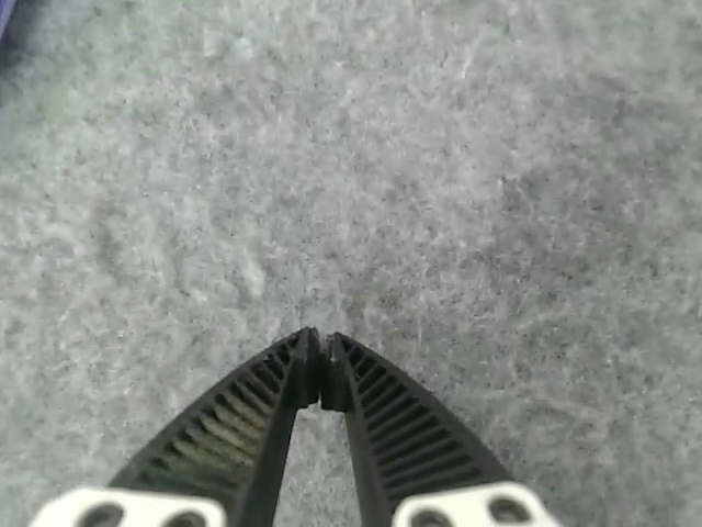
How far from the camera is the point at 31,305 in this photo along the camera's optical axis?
5.67 inches

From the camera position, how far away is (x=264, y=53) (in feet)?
0.51

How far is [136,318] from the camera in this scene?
5.63 inches

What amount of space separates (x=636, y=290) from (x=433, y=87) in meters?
0.08

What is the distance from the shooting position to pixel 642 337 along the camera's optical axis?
140 millimetres

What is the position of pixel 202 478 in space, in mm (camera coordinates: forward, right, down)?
(83, -27, 36)

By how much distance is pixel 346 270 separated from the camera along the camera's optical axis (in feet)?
0.47

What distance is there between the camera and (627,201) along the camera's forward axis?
0.478 ft

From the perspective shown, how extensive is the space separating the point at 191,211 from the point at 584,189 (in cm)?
11.7

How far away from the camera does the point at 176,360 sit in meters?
0.14

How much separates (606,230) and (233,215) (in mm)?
110

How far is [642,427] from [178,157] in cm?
15.4

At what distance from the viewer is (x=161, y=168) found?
0.15 metres

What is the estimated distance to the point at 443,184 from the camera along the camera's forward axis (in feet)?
0.48

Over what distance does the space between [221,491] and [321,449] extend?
5.8 centimetres

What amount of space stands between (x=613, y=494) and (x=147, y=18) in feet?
0.65

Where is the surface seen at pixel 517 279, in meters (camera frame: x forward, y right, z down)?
(0.143, 0.045, 0.004)

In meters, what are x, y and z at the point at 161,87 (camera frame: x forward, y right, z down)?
(0.154, -0.062, -0.055)
